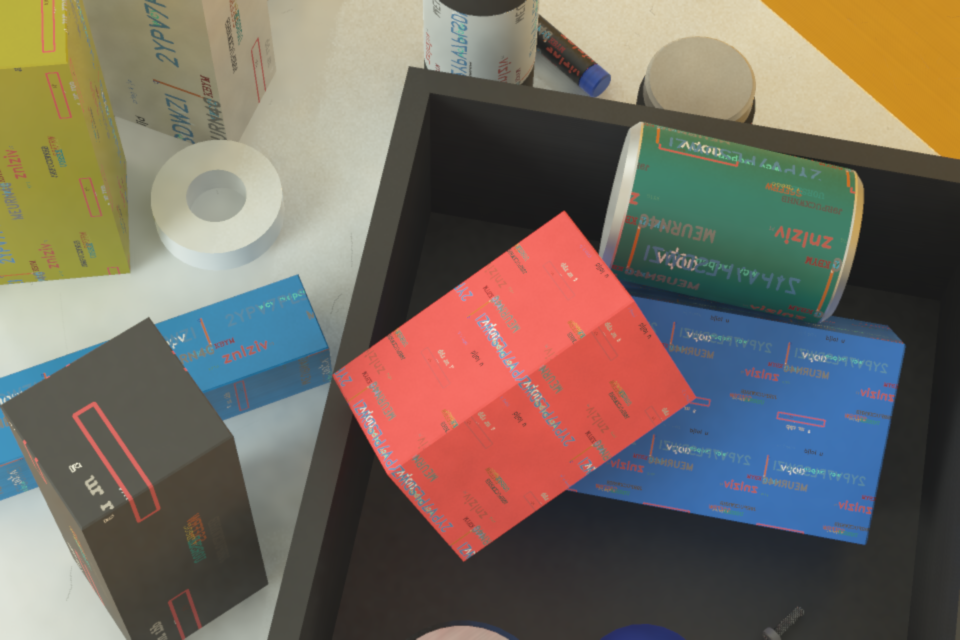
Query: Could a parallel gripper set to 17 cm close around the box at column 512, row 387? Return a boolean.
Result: True
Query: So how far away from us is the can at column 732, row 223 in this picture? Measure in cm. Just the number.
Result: 90.6
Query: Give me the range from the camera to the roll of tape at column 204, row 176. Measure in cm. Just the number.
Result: 107.3
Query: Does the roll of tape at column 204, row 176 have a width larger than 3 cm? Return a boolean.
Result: True
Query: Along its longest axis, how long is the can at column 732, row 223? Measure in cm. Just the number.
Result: 11.2
